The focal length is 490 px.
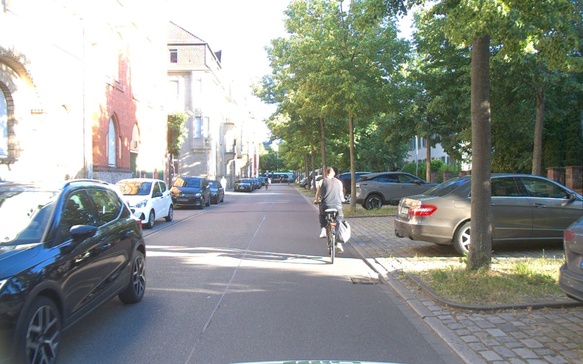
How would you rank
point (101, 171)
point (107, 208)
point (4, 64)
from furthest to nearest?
point (101, 171), point (4, 64), point (107, 208)

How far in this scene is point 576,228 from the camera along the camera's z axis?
4.87m

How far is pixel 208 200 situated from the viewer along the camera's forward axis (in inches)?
1047

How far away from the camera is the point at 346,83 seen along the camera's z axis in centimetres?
1655

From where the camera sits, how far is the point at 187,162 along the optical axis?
49801mm

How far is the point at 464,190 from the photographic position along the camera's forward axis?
30.3 feet

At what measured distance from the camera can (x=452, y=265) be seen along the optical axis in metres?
7.40

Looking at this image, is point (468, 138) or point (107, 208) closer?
point (107, 208)

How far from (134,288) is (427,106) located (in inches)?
991

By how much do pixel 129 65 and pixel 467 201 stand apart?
782 inches

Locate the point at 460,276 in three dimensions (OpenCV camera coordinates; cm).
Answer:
(218, 123, 652)

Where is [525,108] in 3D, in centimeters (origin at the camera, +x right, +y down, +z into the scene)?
(830, -242, 1773)

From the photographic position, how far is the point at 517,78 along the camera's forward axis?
14.5 metres

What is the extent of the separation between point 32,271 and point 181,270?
15.5ft

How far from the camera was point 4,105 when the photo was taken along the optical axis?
46.6 ft

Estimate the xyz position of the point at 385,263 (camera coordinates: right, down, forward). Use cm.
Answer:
(159, 144, 876)

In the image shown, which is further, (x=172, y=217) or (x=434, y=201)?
(x=172, y=217)

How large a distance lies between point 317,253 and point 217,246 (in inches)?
94.6

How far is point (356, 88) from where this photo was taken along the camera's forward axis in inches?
646

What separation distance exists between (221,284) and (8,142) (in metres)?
10.5

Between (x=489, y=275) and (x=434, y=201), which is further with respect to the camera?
(x=434, y=201)

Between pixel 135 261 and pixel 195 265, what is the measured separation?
8.87 feet

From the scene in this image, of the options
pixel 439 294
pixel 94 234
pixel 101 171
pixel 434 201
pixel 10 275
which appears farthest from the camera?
pixel 101 171
